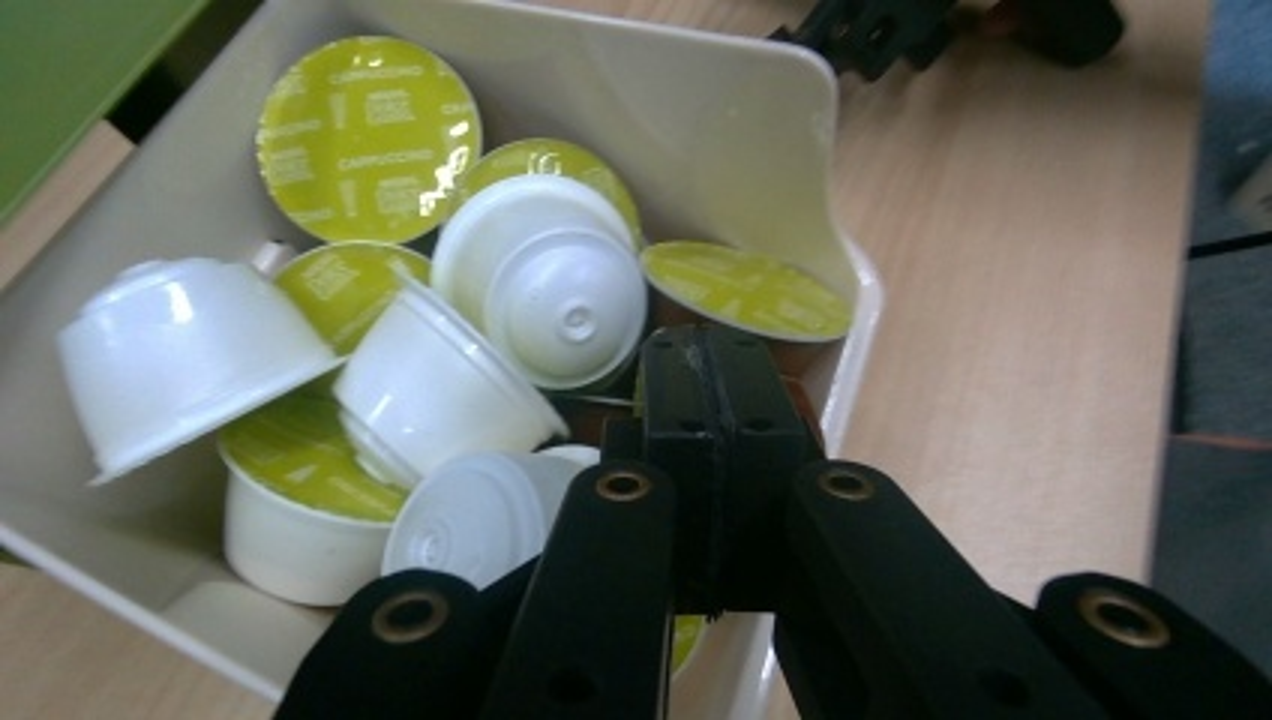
Considering the gripper fingers open to 7 centimeters, is the yellow-green lid at (367, 133) too wide to fit between them?
a: Yes
b: No
b: No
From the yellow-green lid at (367, 133) to the small white container at (187, 343): what is the 3D move in camera-relative left/right, up/down and forward/back?
a: left 2 centimeters, down 5 centimeters, back 4 centimeters
b: left 2 centimeters, up 5 centimeters, back 4 centimeters
a: left 2 centimeters, down 5 centimeters, back 4 centimeters
